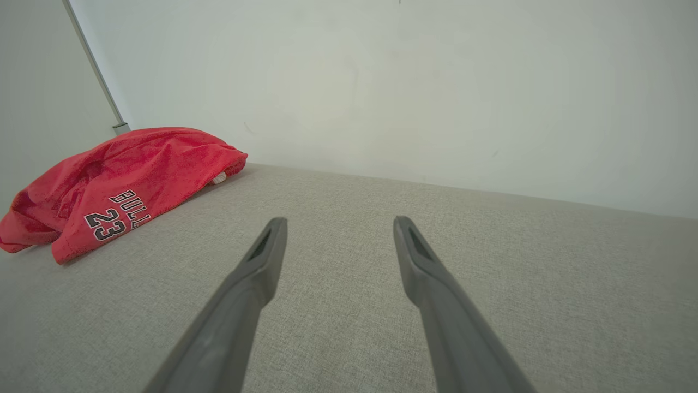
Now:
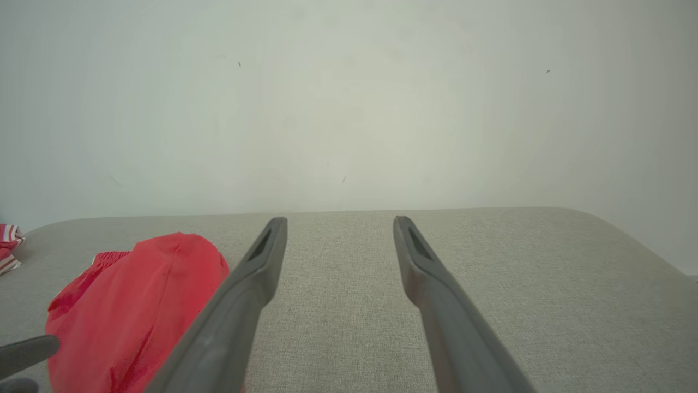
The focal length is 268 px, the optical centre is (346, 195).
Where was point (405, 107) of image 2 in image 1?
[617, 65]
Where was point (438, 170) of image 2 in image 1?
[638, 158]
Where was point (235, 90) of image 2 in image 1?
[386, 34]
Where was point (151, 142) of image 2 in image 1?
[287, 91]
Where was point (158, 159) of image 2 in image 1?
[291, 109]
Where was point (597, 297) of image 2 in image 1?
out of view
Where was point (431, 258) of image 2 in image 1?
on the gripper
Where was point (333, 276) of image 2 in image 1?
[536, 286]
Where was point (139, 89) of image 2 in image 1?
[283, 31]
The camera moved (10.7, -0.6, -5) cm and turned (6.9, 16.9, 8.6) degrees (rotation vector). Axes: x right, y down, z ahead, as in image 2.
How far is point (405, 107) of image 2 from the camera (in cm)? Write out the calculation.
Same point in image 1: (617, 65)
Lens distortion: too large to triangulate
Depth ≈ 48.5 cm
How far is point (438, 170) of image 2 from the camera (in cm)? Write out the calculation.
Same point in image 1: (638, 158)
Lens distortion: too large to triangulate
Depth ≈ 52.7 cm
